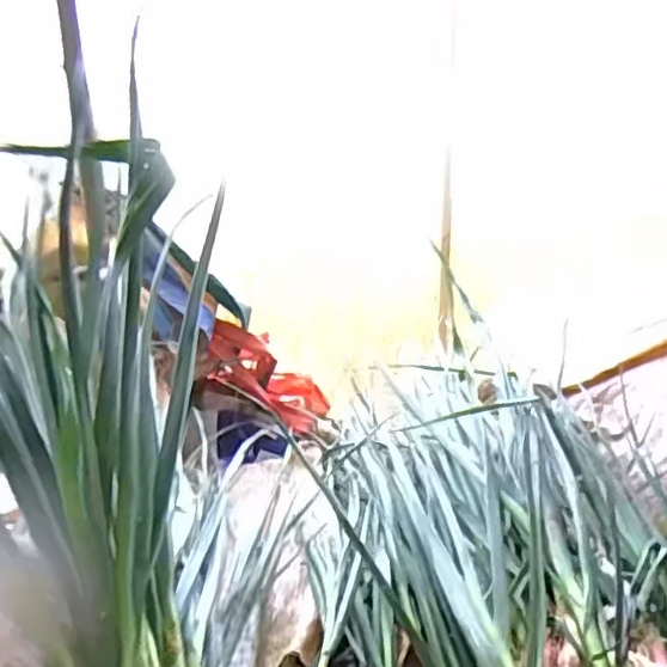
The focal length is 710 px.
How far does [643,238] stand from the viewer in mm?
1058

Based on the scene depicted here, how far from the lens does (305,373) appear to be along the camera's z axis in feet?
3.304

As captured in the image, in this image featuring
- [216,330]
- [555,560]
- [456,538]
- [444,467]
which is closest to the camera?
[555,560]

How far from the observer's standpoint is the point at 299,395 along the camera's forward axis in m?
1.002

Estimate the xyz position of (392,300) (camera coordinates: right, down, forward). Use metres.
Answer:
(0.083, -0.046, 1.005)

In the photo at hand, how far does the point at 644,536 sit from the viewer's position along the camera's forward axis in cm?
55.0

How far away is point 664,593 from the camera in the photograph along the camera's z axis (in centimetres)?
48.7

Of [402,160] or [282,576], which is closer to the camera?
[282,576]

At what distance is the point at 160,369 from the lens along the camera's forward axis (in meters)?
0.883

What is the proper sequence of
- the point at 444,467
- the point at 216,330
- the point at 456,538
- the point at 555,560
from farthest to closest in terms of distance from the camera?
the point at 216,330
the point at 444,467
the point at 456,538
the point at 555,560

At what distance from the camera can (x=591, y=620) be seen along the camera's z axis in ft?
1.499

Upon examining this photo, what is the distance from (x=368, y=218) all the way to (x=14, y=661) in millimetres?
714

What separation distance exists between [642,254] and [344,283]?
0.449m

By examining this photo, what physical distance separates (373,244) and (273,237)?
0.140 meters

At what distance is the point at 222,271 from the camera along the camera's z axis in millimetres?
959

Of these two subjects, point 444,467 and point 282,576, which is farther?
point 444,467

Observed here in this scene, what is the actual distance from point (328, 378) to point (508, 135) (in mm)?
451

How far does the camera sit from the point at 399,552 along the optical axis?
564 mm

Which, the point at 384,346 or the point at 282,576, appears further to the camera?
the point at 384,346

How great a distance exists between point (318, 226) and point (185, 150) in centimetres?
20.3

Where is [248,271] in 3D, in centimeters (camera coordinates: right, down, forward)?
(-11.6, -8.4, 97.2)

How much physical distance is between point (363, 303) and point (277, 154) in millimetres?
234

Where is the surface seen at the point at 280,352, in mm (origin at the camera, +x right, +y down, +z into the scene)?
(-75, 26, 1002)
